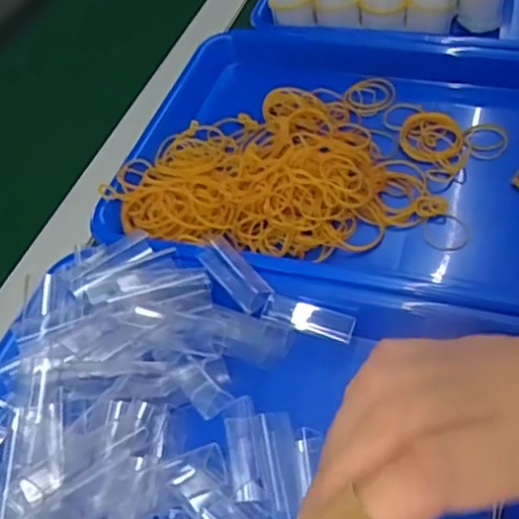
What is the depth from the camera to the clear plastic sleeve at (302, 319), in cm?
36.5
